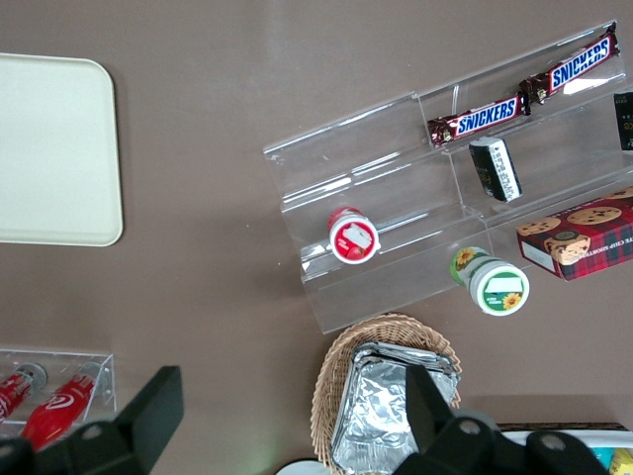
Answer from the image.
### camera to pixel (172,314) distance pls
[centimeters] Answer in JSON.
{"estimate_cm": 62.3}

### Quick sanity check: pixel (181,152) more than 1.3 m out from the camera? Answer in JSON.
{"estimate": false}

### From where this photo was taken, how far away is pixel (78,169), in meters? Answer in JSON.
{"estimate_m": 0.564}

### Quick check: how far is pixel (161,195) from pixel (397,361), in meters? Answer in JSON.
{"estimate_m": 0.419}

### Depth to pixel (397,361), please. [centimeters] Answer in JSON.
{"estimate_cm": 56.8}

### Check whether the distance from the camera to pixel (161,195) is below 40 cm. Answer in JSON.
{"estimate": false}

